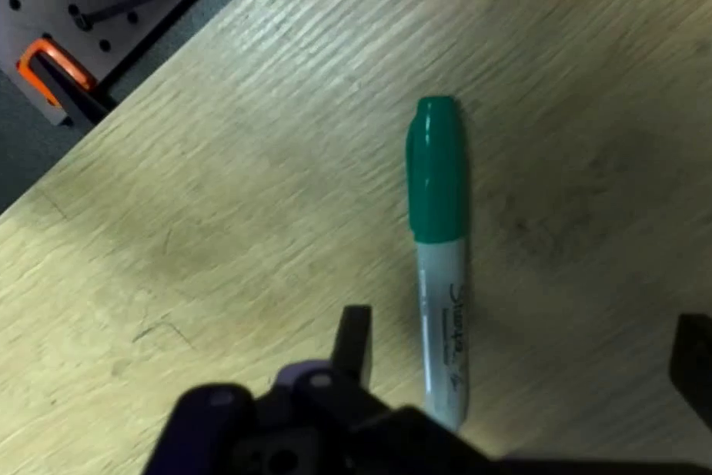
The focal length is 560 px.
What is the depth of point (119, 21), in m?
0.339
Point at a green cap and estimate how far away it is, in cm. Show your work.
Pixel: (436, 148)
Endpoints: (433, 97), (439, 241)
Span in pixels = √((439 - 433)² + (241 - 97)²) = 144 px
Real span ≈ 5.2 cm
Depth = focal length × real span / span in pixels = 560 × 5.2 / 144 = 20.2 cm
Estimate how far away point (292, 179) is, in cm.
22.1
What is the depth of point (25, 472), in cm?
27.2
